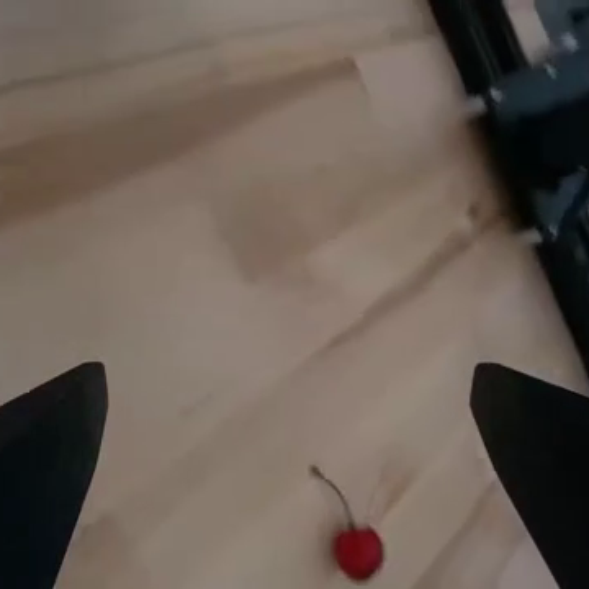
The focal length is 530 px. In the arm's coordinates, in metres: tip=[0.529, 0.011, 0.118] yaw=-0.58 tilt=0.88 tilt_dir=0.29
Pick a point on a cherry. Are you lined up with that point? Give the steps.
Cherry: at (359, 553)
Going straight down, the gripper lands at: (80, 419)
Gap right in the picture ≈ 0.129 m
Gap up in the picture ≈ -0.057 m
Picture right, in the arm's axes = (cos(yaw), sin(yaw)) = (cos(-0.58), sin(-0.58)) = (0.836, -0.548)
Picture up, in the arm's axes = (-sin(yaw), cos(yaw)) = (0.548, 0.836)
Move = gap right × picture right + gap up × picture up = 0.129 × (0.836, -0.548) + (-0.057) × (0.548, 0.836) = (0.077, -0.118) m
Target = tip + move = (0.529, 0.011) + (0.077, -0.118) = (0.606, -0.107) m
Length of the move = √(0.077² + (-0.118)²) = 0.141 m
Lined up (within 0.02 m)? 0.141 ≥ 0.02, so no
